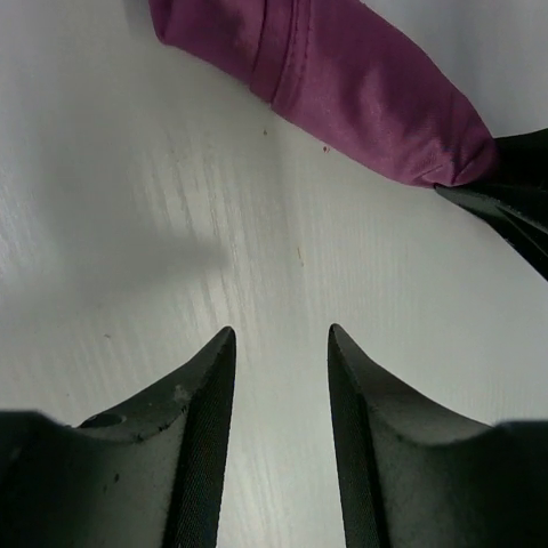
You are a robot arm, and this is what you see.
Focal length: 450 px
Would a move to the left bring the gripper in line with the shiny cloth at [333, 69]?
No.
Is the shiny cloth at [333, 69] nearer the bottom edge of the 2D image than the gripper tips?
No.
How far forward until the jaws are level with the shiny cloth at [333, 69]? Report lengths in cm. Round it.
About 7cm.
